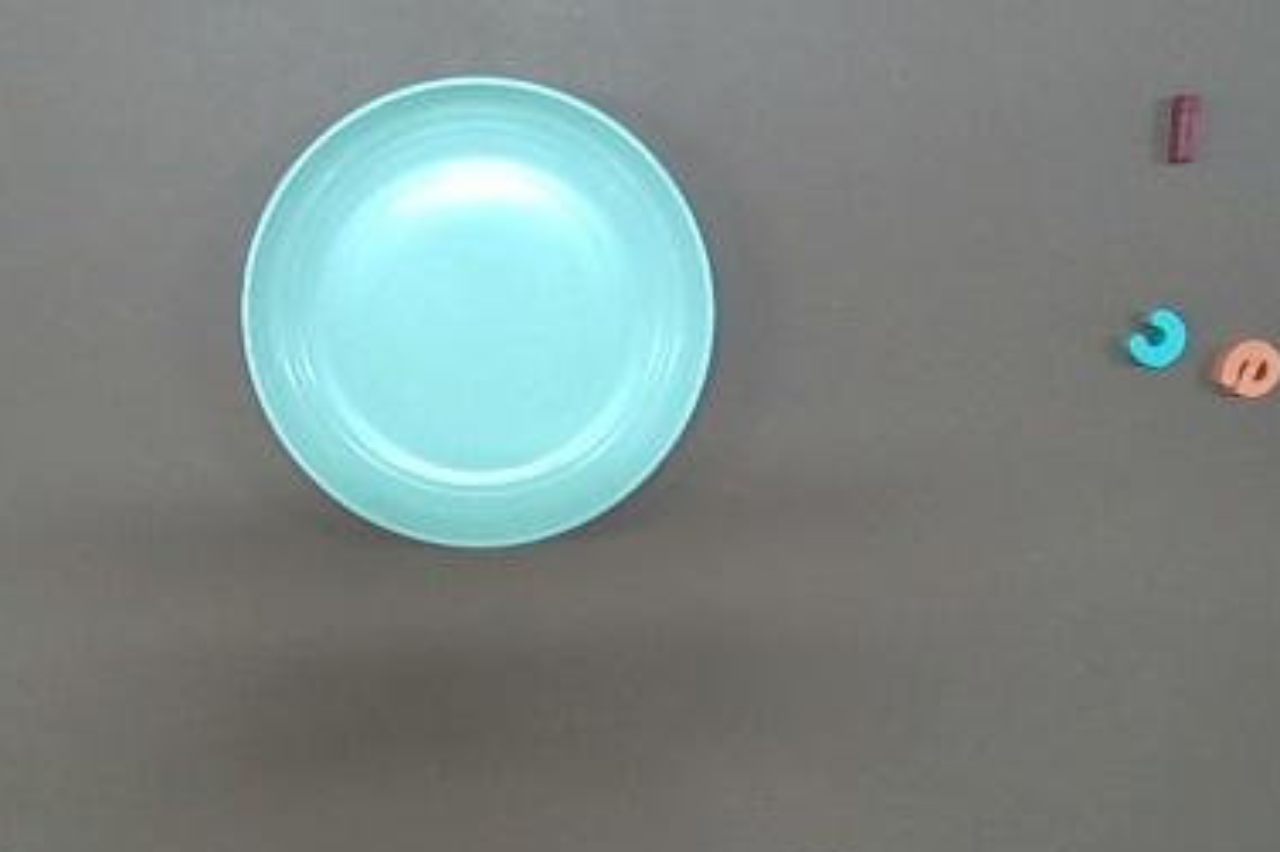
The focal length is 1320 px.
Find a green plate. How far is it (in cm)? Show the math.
Location: (473, 276)
Opposite edges: (246, 312), (711, 312)
Span in pixels = 711 - 246 = 465 px
Physical span ≈ 19.5 cm
Depth = focal length * physical span / span in pixels = 1320 * 19.5 / 465 = 55.4 cm
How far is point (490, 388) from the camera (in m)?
0.574
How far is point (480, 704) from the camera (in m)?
0.601
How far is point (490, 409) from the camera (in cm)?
57.5
